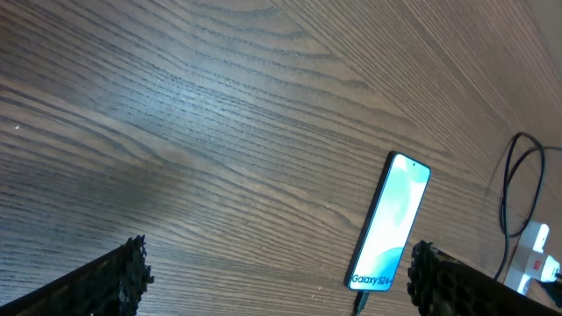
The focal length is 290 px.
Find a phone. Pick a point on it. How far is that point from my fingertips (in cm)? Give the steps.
Where the fingertips would meet: pixel (278, 259), depth ~ 9.5 cm
Phone: pixel (405, 178), depth ~ 31.5 cm
Forward = object depth - fingertip depth = 31.5 - 9.5 = 22.0 cm
Right of the fingertips ~ 13.8 cm
Down from the fingertips ~ -1.2 cm
Distance = sqrt(forward**2 + right**2 + down**2) = sqrt(22.0**2 + 13.8**2 + (-1.2)**2) = 26.0 cm
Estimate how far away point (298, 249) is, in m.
0.27
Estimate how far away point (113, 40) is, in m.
0.16
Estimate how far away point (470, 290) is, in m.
0.07
